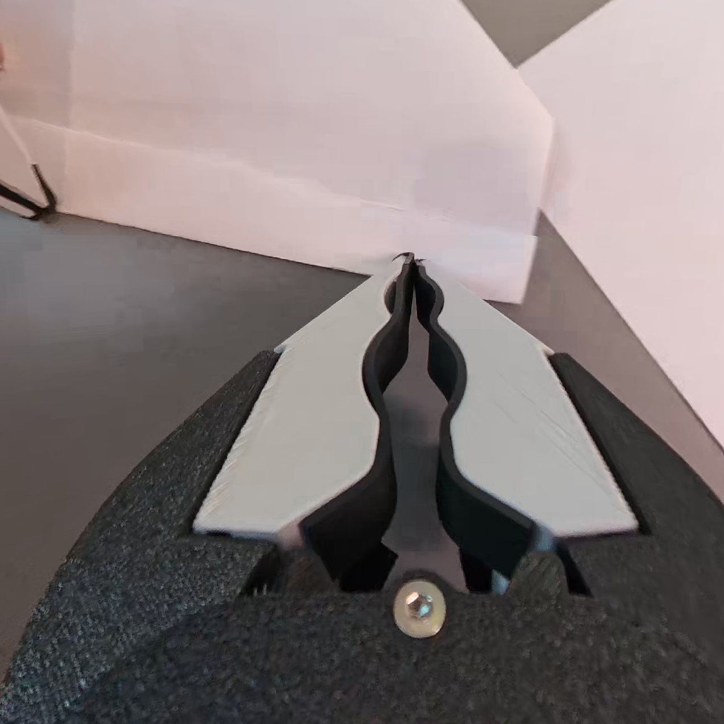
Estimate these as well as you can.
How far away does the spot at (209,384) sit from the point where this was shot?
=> 6.6 inches
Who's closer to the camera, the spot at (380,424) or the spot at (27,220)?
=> the spot at (380,424)
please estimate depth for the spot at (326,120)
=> 6.1 inches
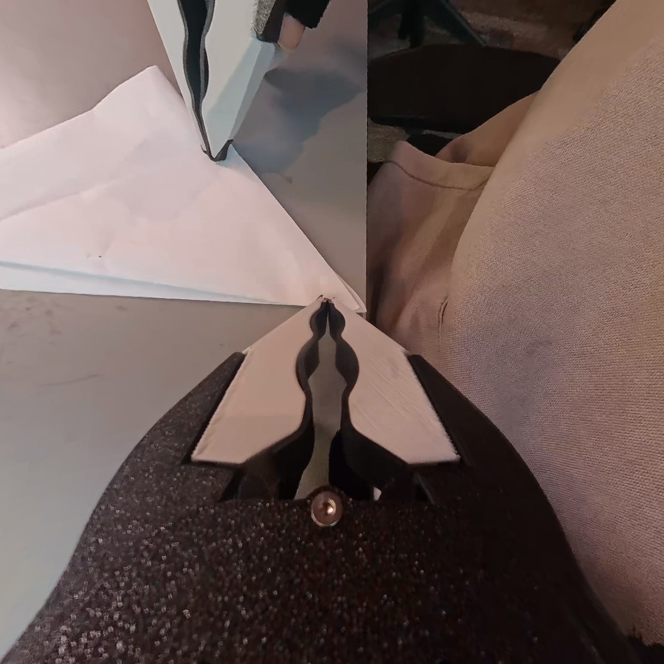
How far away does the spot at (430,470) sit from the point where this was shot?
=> 2.5 inches
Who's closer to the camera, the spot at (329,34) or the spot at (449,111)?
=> the spot at (329,34)
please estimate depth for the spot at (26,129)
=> 6.1 inches
